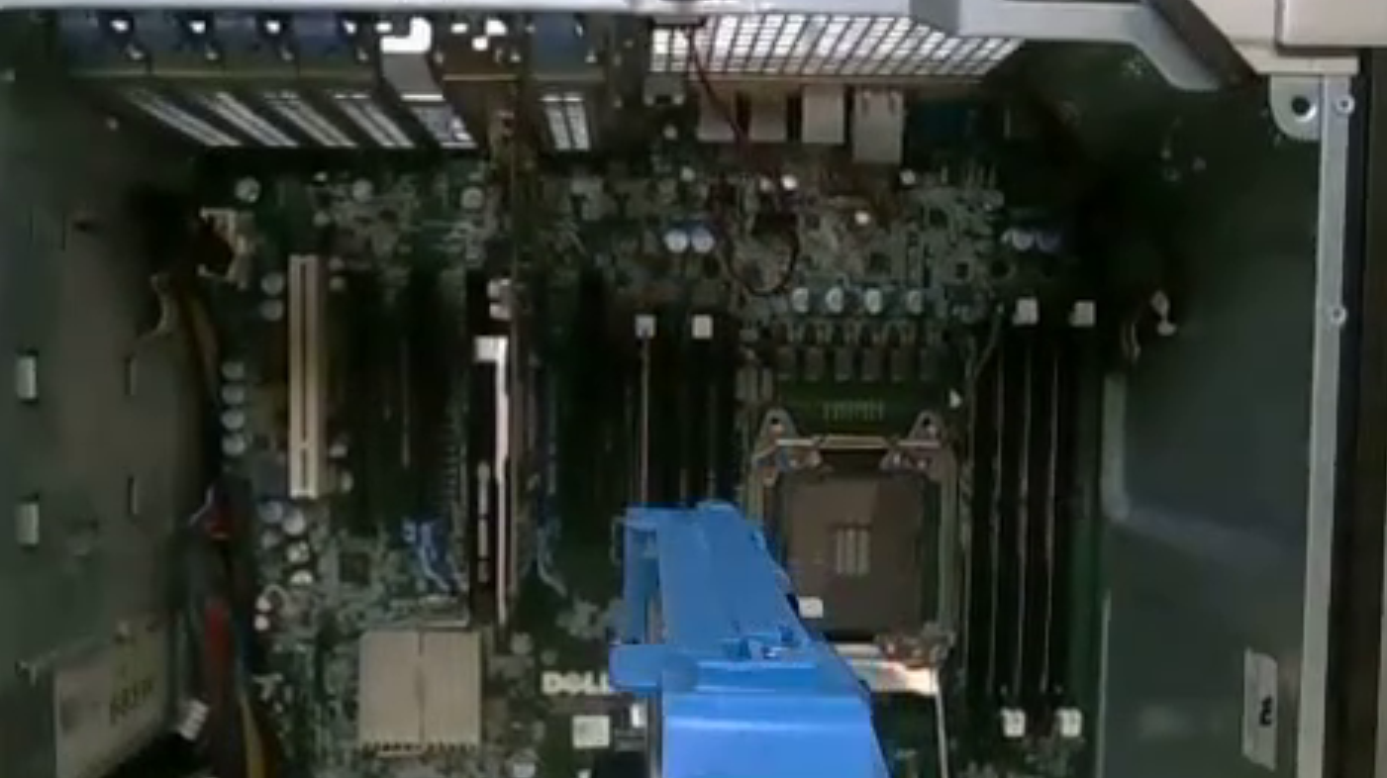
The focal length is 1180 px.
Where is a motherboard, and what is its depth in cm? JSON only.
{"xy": [485, 354], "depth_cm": 36.3}
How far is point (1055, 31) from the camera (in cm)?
29.2
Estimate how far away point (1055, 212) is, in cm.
43.0
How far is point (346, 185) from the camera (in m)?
0.43
